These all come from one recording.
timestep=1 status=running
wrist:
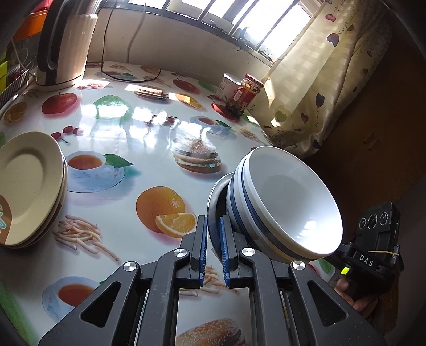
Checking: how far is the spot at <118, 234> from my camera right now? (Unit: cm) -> 14.8 cm from the camera.
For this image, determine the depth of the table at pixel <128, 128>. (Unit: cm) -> 24.1 cm, roughly.
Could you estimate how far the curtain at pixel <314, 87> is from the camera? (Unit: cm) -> Close to 53.7 cm.
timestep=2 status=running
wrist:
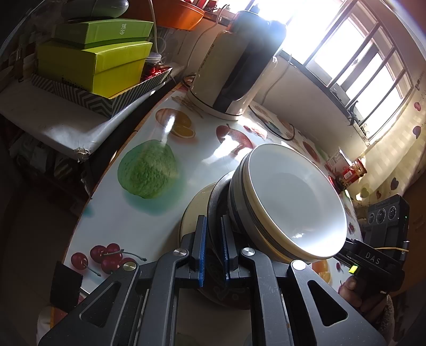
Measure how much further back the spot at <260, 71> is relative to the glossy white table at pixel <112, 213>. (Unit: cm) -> It's 5.5 cm deeper.
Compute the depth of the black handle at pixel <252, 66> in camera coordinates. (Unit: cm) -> The camera is 19.2 cm from the black handle at pixel <252, 66>.
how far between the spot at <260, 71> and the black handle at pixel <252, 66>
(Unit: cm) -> It comes to 1.6 cm.
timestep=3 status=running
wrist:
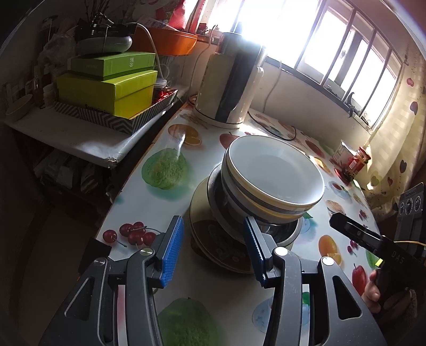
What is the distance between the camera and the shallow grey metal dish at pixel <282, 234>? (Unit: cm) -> The shallow grey metal dish at pixel <282, 234> sits about 16.0 cm away.
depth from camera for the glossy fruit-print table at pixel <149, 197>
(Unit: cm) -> I'd say 21.3 cm.
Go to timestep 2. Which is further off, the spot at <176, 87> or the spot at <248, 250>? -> The spot at <176, 87> is deeper.
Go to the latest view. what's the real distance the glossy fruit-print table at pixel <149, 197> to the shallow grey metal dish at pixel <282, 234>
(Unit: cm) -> Approximately 17.5 cm.
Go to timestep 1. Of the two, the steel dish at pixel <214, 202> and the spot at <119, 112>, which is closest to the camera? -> The closer one is the steel dish at pixel <214, 202>.
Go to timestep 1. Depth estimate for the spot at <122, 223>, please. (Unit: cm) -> Around 15.8 cm.
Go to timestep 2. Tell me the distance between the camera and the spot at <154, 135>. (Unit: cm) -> I'd estimate 22.3 cm.
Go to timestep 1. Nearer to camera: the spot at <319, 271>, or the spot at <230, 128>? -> The spot at <319, 271>, it seems.
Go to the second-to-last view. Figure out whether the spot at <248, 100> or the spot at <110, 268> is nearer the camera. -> Should be the spot at <110, 268>.
